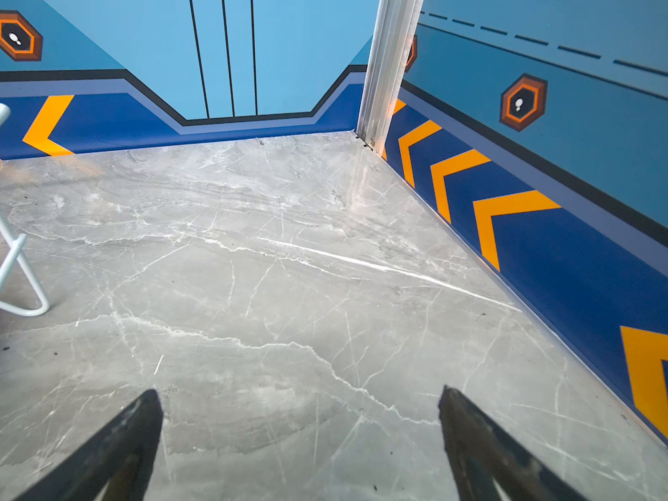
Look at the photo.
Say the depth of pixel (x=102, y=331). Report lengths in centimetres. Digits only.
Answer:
17.8
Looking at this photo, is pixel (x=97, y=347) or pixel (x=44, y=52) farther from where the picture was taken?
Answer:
pixel (x=44, y=52)
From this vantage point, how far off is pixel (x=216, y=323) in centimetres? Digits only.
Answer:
19.8
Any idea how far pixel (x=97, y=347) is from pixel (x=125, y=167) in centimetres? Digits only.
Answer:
23.0
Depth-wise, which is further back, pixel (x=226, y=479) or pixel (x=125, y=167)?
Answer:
pixel (x=125, y=167)
